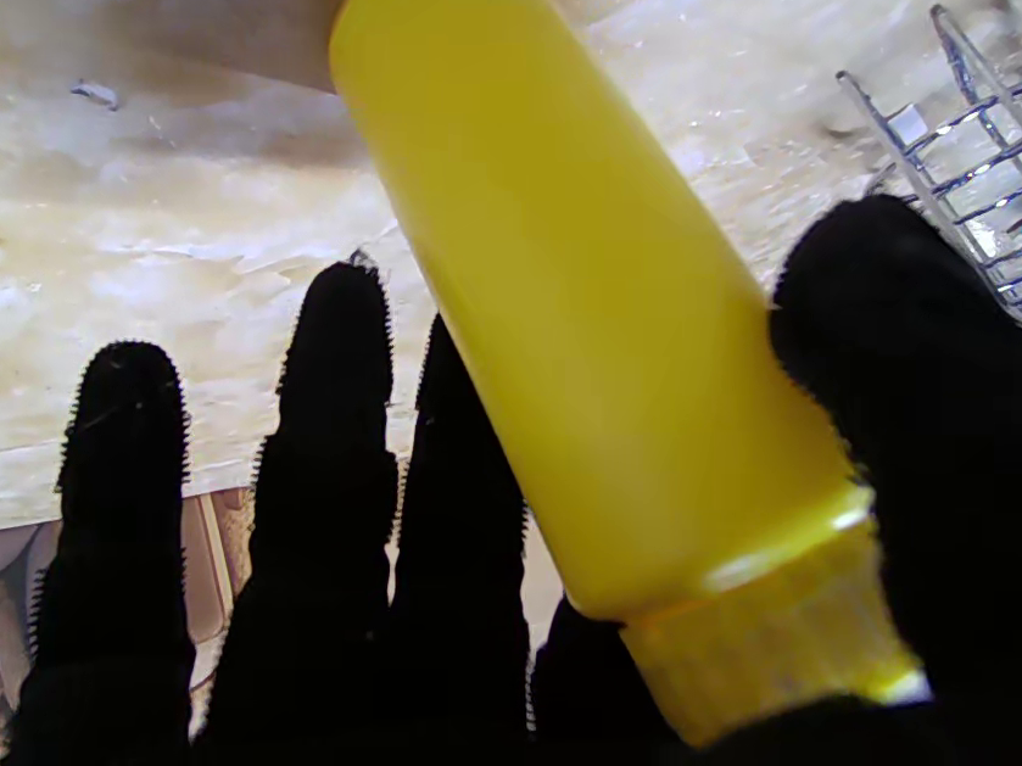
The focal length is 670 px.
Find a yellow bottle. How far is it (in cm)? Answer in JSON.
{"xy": [696, 499], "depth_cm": 7.5}
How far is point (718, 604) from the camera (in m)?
0.074
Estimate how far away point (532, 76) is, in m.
0.098
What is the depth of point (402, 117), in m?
0.105
